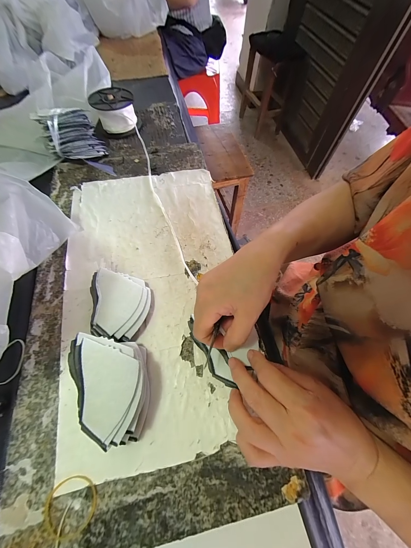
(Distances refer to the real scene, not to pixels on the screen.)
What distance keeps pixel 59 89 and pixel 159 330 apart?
55.5 cm

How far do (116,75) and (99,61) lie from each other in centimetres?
24.6

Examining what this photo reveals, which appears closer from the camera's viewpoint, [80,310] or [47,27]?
[80,310]

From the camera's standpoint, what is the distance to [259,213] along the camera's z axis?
139.1 cm

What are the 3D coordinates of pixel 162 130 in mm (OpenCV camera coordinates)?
(-100, -336, 511)

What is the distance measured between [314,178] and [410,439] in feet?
5.470

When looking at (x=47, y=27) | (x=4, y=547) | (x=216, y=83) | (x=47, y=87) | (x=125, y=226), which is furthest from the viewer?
(x=216, y=83)

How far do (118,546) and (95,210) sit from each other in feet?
1.371

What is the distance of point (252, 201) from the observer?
143.9 cm

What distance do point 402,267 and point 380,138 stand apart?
2.360 m

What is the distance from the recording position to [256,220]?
136.8 centimetres

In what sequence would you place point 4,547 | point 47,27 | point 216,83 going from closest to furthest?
point 4,547 → point 47,27 → point 216,83

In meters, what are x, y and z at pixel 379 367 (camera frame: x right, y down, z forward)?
(0.172, 0.092, 0.215)

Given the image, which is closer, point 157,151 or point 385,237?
point 385,237

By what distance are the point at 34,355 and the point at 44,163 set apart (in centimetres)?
37.9

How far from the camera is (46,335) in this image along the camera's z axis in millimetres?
283

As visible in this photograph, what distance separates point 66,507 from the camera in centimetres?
20.9

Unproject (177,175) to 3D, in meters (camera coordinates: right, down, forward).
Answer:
(-0.056, -0.194, 0.431)

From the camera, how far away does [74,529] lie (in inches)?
7.97

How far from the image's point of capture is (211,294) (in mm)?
225

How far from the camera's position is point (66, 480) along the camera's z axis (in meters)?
0.218

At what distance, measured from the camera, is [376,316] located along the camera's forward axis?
22.8 cm
